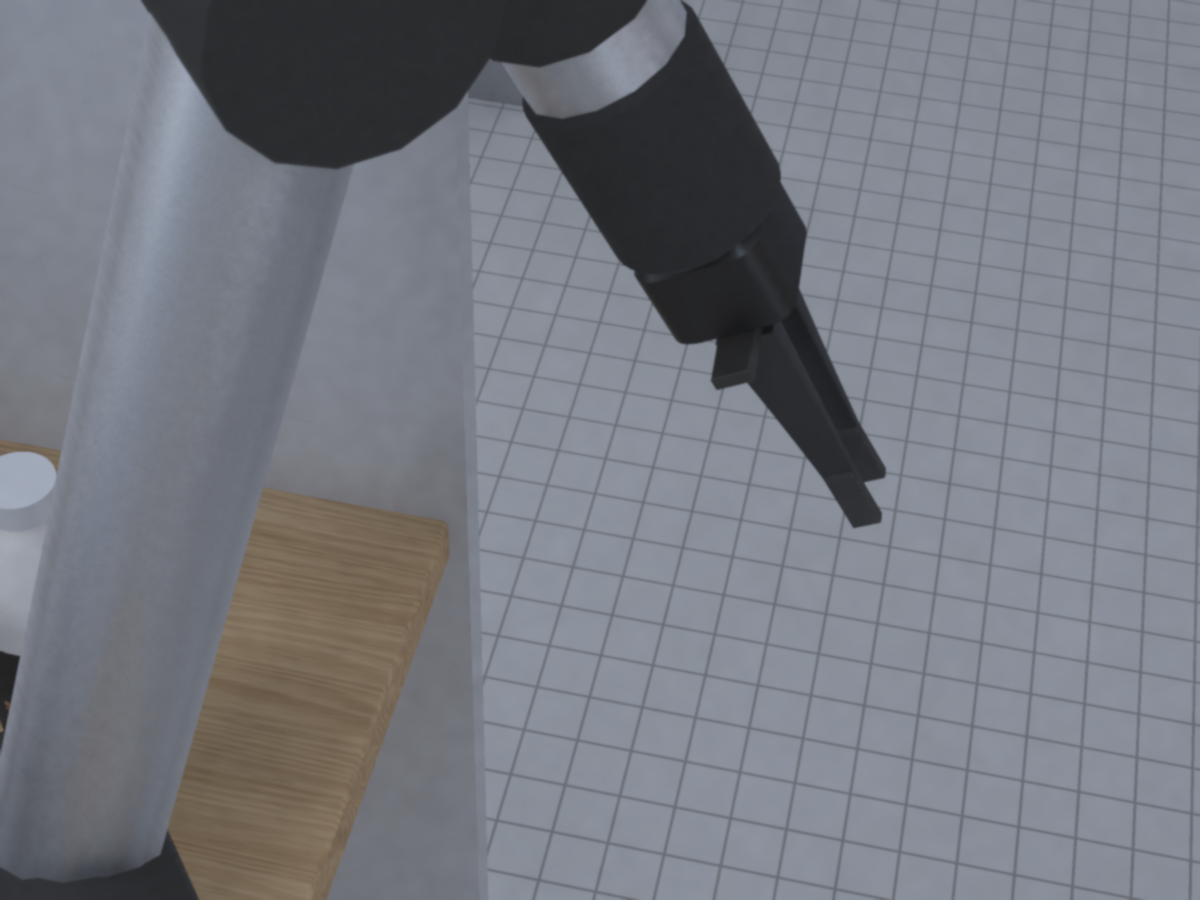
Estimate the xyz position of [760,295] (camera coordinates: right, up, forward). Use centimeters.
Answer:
(5.6, 5.4, 70.7)

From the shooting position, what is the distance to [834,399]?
0.792 m

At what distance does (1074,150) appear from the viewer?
2.487 meters

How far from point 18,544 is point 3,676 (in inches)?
2.73

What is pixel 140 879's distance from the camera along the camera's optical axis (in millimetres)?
689

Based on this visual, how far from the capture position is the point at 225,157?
0.514m

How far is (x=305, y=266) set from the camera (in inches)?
21.54

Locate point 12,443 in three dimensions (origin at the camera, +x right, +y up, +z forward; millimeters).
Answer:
(-297, 3, 1024)

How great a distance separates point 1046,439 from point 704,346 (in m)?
0.382

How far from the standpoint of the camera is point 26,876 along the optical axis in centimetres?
68.3

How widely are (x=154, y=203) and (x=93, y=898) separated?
26.6 cm

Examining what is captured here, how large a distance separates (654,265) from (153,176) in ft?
0.720

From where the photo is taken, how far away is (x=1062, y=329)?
2.263 metres

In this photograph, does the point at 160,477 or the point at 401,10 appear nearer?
the point at 401,10

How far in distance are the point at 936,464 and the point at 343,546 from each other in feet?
4.029

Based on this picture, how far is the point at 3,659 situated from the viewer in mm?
810

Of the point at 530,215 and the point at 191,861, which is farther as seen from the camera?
the point at 530,215

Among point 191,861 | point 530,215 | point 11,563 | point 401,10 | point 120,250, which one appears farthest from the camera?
point 530,215

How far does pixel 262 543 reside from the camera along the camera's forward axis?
0.982 meters

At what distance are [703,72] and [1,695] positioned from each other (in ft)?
1.307

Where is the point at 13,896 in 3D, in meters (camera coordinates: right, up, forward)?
(-0.198, -0.150, 0.682)

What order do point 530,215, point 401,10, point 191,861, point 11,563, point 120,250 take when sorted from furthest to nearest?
1. point 530,215
2. point 191,861
3. point 11,563
4. point 120,250
5. point 401,10

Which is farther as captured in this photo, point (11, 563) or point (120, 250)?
point (11, 563)
